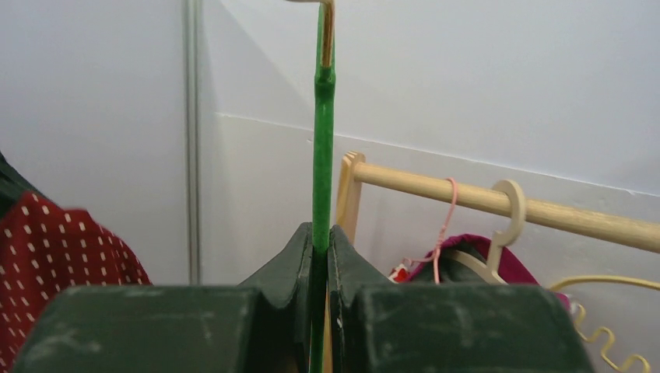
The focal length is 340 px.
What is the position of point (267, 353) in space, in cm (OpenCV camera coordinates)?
(-0.8, 2.1, 4.3)

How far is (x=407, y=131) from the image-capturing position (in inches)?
24.59

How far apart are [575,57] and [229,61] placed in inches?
27.18

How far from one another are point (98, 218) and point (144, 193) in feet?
0.376

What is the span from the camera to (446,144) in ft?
1.946

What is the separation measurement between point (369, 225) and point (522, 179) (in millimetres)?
290

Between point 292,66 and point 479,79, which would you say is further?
point 292,66

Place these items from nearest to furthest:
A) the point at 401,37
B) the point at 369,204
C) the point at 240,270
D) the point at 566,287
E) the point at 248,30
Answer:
the point at 566,287
the point at 401,37
the point at 369,204
the point at 248,30
the point at 240,270

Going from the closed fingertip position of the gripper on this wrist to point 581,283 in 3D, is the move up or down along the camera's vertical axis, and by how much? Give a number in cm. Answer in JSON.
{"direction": "down", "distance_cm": 11.9}

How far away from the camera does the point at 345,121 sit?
68.5 cm

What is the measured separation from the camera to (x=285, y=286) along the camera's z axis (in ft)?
0.261

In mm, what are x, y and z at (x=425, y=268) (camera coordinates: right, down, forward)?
(150, 118, 508)

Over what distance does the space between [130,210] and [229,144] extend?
281 mm

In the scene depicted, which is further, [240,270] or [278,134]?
[240,270]

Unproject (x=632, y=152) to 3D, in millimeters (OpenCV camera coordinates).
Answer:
(428, -53, 466)

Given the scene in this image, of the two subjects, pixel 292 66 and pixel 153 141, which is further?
pixel 153 141

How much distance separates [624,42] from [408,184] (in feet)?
1.156

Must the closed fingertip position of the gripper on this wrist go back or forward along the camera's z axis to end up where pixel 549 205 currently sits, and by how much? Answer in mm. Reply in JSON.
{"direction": "forward", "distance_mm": 220}

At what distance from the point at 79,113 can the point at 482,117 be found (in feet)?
2.494

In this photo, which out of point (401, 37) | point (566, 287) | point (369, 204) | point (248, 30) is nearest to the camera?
point (566, 287)

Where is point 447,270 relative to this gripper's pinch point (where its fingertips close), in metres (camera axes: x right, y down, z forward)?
(0.185, 0.102, 0.353)

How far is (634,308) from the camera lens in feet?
1.587

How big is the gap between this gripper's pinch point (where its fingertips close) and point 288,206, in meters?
0.650

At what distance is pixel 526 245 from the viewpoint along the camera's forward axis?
54.3 cm

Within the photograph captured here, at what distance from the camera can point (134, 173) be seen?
787mm

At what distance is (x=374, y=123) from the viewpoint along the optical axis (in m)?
0.654

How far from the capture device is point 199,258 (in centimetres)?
99.1
